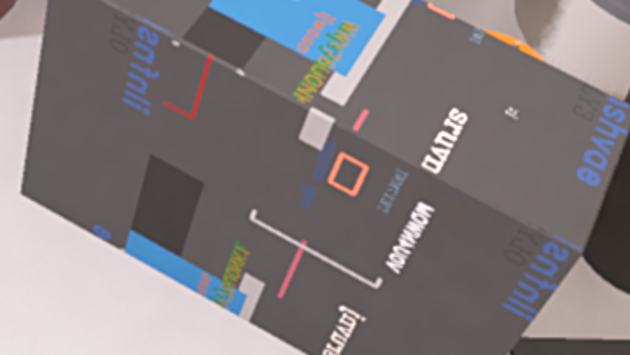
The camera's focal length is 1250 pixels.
- Need depth of the box seen at column 312, row 146 from the camera. Reply in plain English.
- In camera coordinates, the box seen at column 312, row 146 has a depth of 34 cm.
- Say the depth of the spot at pixel column 391, row 34. Reply in plain English.
- The camera depth at the spot at pixel column 391, row 34 is 36 cm.
- Find the depth of the spot at pixel column 214, row 175. Reply in plain English.
- The spot at pixel column 214, row 175 lies at roughly 37 cm from the camera.
- Depth estimate for the spot at pixel column 182, row 182, please. Reply in plain English.
- The spot at pixel column 182, row 182 lies at roughly 38 cm from the camera.
